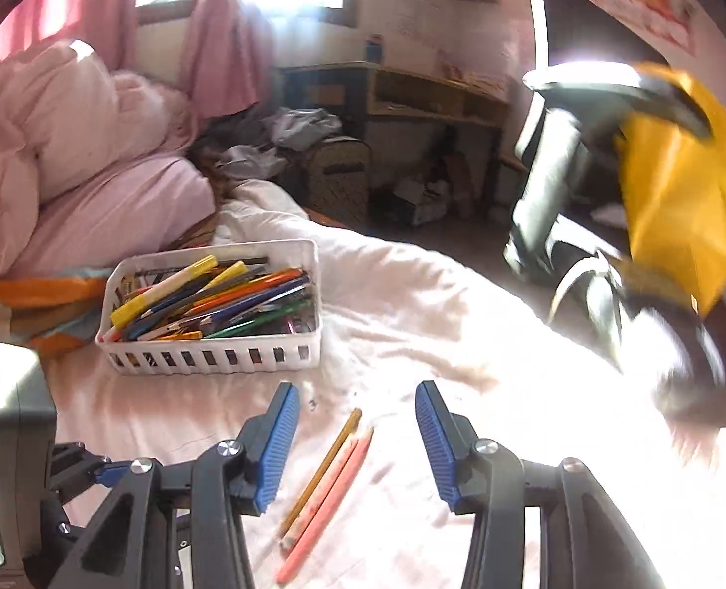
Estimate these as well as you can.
The nearer to the camera, of the spot at pixel (179, 501) and the spot at pixel (398, 481), is the spot at pixel (179, 501).
The 3D distance between the spot at pixel (534, 200) and the spot at pixel (179, 501) comes to 41.2cm.
Going straight from the spot at pixel (455, 468) to the spot at pixel (486, 250) covers 144.6cm.
Relative to the camera, the spot at pixel (329, 370) sits at a depth of 31.2cm.
The spot at pixel (534, 200) has a depth from the camera of 32.5cm.
Of the spot at pixel (122, 241) and the spot at pixel (486, 250), the one sitting further away is the spot at pixel (486, 250).
The depth of the spot at pixel (455, 468) is 7.1cm.
The real-world distance between the spot at pixel (398, 481) and the spot at pixel (122, 241) is approximately 43.0cm.
